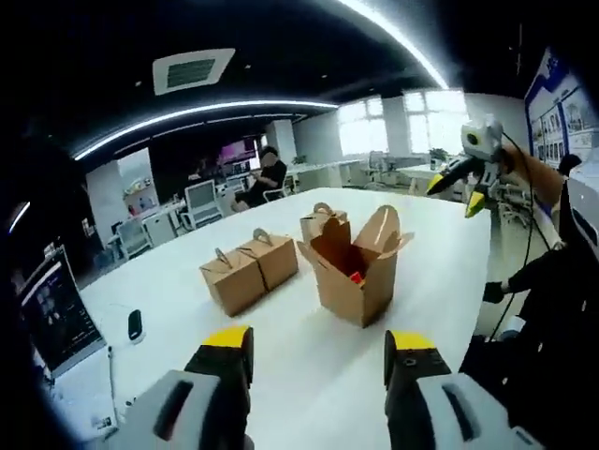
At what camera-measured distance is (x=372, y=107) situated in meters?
4.145

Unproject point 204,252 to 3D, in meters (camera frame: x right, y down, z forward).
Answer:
(-0.404, 0.046, 0.645)

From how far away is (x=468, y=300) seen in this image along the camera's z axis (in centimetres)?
27.1

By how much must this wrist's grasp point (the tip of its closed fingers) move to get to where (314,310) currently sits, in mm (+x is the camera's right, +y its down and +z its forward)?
(1, 74, 211)

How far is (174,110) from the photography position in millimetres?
2296

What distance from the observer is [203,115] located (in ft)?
11.536

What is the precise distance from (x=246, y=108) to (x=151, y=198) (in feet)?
10.433

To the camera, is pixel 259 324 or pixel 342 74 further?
pixel 342 74

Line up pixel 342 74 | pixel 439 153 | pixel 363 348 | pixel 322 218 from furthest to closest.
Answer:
pixel 342 74
pixel 439 153
pixel 322 218
pixel 363 348

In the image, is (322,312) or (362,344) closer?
(362,344)

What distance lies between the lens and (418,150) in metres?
3.828

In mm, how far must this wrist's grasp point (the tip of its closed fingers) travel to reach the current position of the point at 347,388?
157

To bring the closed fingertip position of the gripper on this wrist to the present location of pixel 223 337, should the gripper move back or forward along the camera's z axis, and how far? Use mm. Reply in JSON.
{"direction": "back", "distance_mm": 32}

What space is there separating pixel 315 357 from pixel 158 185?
512.7 centimetres

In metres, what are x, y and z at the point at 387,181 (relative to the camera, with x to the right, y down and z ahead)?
(1.788, -1.428, 4.452)

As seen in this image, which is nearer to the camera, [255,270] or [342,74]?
[255,270]

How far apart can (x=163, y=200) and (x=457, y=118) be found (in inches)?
272.24

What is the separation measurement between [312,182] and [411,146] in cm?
261.6

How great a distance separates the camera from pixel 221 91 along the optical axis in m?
2.482

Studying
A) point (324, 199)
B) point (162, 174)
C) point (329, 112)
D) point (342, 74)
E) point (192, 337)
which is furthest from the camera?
point (329, 112)

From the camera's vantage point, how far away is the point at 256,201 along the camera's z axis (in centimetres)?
252.5

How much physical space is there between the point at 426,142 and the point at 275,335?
4.866m

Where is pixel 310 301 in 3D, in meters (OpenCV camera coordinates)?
(-0.008, 0.114, 0.358)

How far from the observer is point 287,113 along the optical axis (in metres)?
5.124

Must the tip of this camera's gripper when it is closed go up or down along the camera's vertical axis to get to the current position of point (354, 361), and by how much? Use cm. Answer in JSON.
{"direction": "down", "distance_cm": 11.5}

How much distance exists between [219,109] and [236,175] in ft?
7.081

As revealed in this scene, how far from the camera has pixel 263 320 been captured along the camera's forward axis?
0.325 metres
